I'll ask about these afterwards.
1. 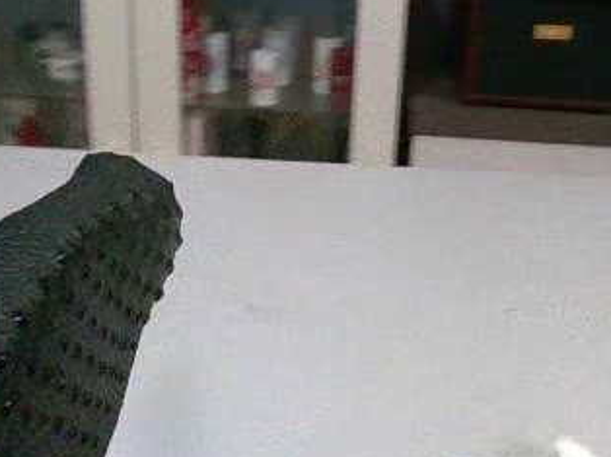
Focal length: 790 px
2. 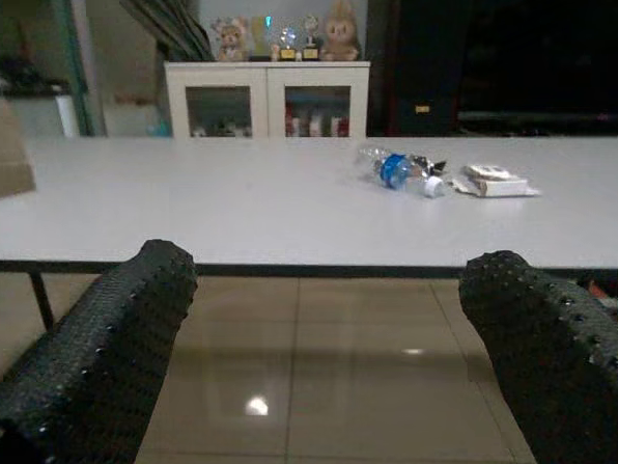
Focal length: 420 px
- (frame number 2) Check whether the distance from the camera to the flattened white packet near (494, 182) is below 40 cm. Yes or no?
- no
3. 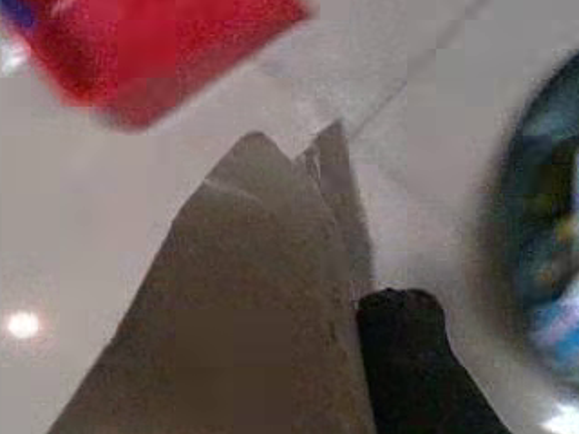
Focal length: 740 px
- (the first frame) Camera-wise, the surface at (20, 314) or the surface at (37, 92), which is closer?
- I'd say the surface at (20, 314).
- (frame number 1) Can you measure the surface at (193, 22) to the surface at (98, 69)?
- Looks like 13.1 cm.
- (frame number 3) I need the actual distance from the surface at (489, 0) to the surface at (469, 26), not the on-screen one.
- Close to 3.0 cm.
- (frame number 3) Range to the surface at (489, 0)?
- About 69.0 cm.
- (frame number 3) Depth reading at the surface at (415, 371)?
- About 7.0 cm.
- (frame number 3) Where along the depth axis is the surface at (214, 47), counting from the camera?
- 70.0 cm from the camera.
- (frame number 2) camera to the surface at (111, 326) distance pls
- Around 6.5 cm.
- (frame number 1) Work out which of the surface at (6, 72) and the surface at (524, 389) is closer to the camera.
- The surface at (524, 389) is closer.
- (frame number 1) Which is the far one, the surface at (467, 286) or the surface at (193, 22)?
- The surface at (193, 22).
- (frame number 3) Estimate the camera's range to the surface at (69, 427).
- Somewhere near 6.3 cm.
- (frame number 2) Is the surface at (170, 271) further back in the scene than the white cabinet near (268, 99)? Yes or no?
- no
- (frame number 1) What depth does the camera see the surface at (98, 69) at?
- Estimated at 99.0 cm.
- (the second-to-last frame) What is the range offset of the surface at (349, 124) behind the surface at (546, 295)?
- I'd say 135.3 cm.
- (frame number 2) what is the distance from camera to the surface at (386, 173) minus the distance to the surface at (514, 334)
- Estimated 53.6 cm.
